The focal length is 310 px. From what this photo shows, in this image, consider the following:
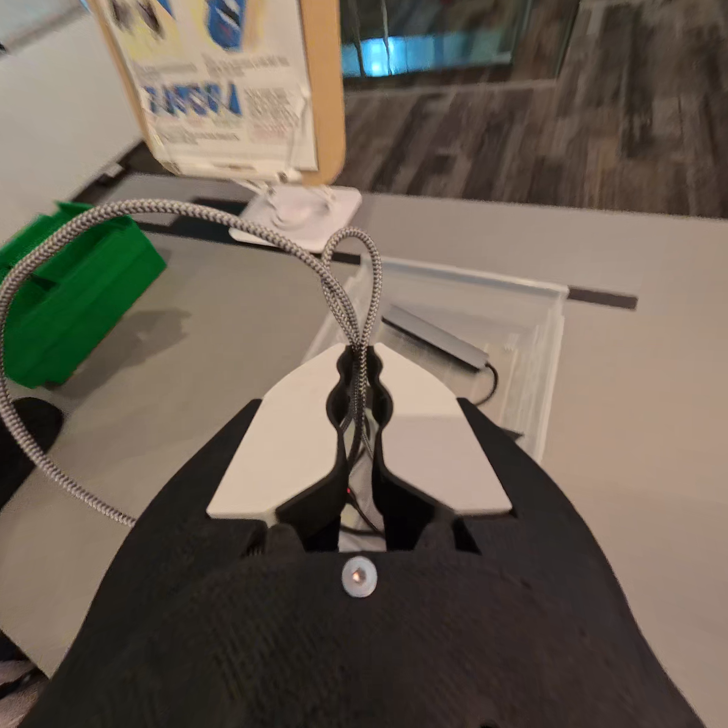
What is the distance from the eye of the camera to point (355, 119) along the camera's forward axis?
2238mm

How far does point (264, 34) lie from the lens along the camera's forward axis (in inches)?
12.59

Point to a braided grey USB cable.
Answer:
[149, 206]

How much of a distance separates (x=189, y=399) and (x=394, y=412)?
0.420 meters

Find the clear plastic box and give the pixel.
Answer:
(551, 334)

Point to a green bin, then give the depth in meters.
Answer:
(79, 291), 0.458 meters

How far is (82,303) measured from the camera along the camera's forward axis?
0.468m

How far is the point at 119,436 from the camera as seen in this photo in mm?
414

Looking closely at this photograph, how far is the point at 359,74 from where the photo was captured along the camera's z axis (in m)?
2.537

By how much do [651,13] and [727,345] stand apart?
138.32 inches

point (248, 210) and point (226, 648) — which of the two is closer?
point (226, 648)

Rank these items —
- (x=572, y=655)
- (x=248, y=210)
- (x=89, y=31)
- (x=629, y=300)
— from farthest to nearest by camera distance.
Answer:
(x=89, y=31)
(x=248, y=210)
(x=629, y=300)
(x=572, y=655)

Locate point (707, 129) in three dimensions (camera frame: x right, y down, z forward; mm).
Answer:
(1690, -1152, 1503)

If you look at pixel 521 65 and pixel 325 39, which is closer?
pixel 325 39

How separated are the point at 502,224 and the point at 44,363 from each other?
28.31 inches

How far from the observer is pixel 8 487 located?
1.299 ft

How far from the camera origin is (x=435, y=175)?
173.8 centimetres

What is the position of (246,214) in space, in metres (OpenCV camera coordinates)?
(-0.233, -0.297, 0.607)

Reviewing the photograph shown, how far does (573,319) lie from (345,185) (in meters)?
1.823

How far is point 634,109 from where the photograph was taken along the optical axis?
1.685 metres
